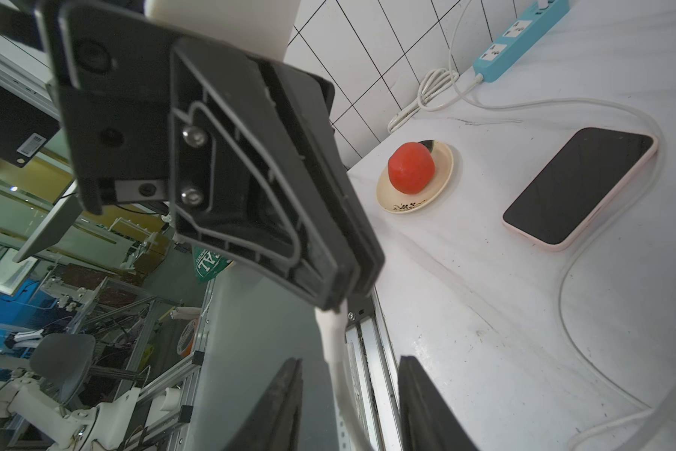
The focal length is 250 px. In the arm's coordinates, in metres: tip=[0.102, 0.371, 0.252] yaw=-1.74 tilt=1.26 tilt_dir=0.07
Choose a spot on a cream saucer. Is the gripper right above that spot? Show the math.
Cream saucer: at (442, 183)
Where the gripper would land: (506, 429)
Error right in the picture ~ 0.019 m, after correcting for the viewing angle (in raw pixels, the point is left of the landing spot)
Error up in the picture ~ 0.298 m
Picture right, in the arm's axes = (cos(yaw), sin(yaw)) = (cos(-1.74), sin(-1.74)) = (-0.168, -0.986)
Picture up, in the arm's axes = (-sin(yaw), cos(yaw)) = (0.986, -0.168)
Move = error right * picture right + error up * picture up = 0.019 * (-0.168, -0.986) + 0.298 * (0.986, -0.168) = (0.291, -0.069) m
Target = tip + move = (0.102, 0.371) + (0.291, -0.069) = (0.393, 0.302) m
Length of the move = sqrt(0.291**2 + (-0.069)**2) = 0.299 m
Lined up (within 0.02 m)? 0.299 >= 0.02, so no
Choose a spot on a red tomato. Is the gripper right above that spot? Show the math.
Red tomato: at (412, 168)
Where the gripper would land: (506, 429)
Error right in the picture ~ -0.012 m
Error up in the picture ~ 0.313 m
Picture right, in the arm's axes = (cos(yaw), sin(yaw)) = (cos(-1.74), sin(-1.74)) = (-0.168, -0.986)
Picture up, in the arm's axes = (-sin(yaw), cos(yaw)) = (0.986, -0.168)
Move = error right * picture right + error up * picture up = -0.012 * (-0.168, -0.986) + 0.313 * (0.986, -0.168) = (0.311, -0.041) m
Target = tip + move = (0.102, 0.371) + (0.311, -0.041) = (0.413, 0.330) m
Length of the move = sqrt(0.311**2 + (-0.041)**2) = 0.314 m
Lined up (within 0.02 m)? 0.314 >= 0.02, so no
